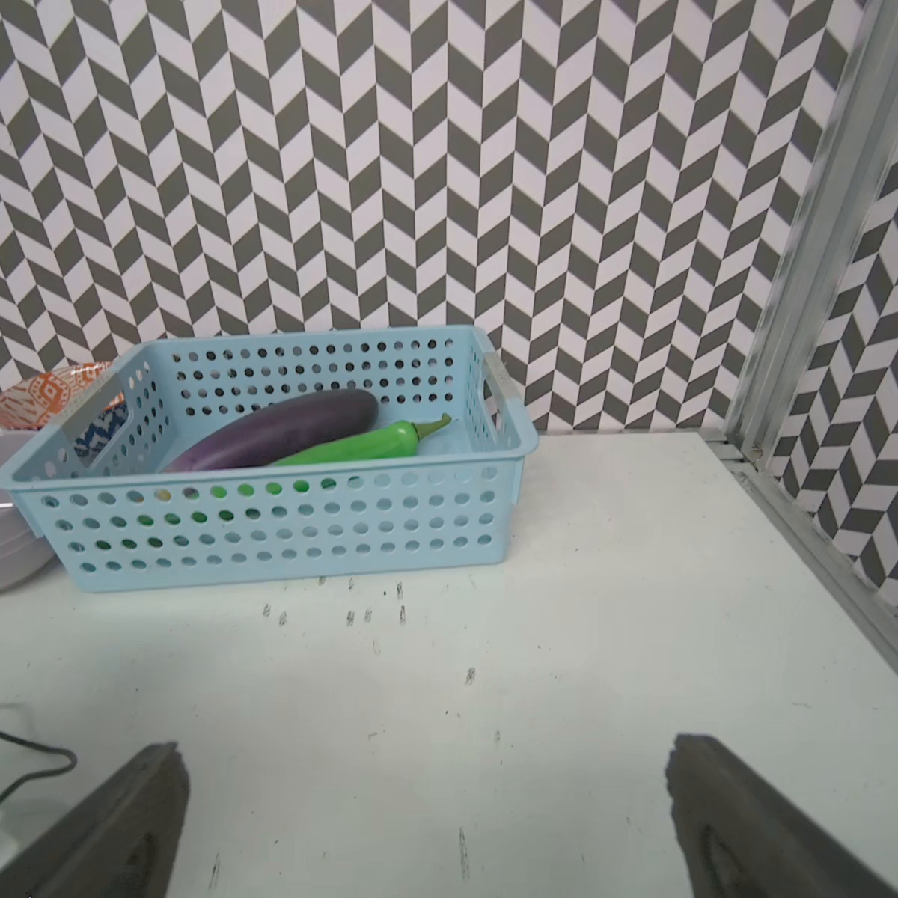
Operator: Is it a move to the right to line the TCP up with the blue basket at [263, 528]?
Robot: no
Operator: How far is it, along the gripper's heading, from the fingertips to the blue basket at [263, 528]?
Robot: roughly 7.1 inches
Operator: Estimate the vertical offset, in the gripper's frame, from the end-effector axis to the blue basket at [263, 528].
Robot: down 2.9 inches
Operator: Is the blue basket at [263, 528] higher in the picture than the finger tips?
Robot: yes
